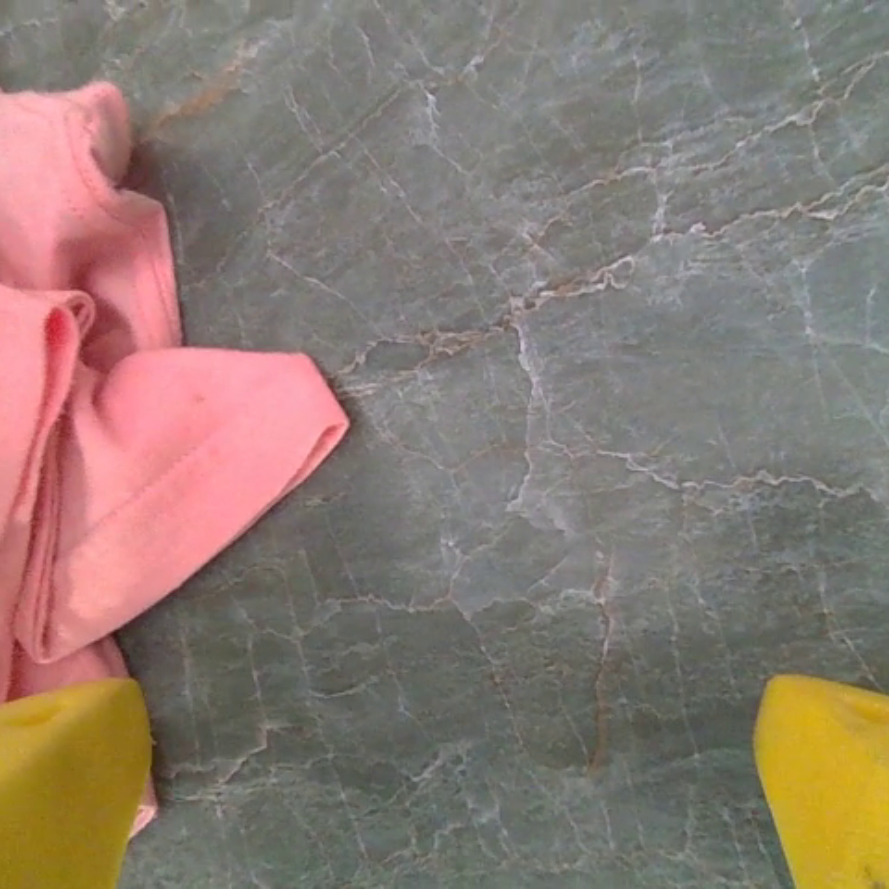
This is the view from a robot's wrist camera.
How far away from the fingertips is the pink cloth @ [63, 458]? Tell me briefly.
The pink cloth @ [63, 458] lies roughly 0.123 m from the fingertips.
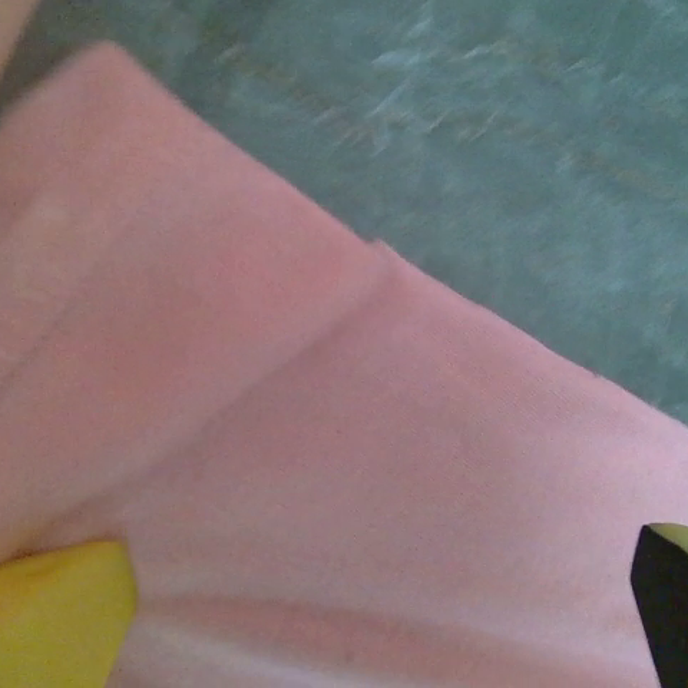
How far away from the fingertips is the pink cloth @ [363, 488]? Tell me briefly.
The pink cloth @ [363, 488] lies roughly 0.013 m from the fingertips.
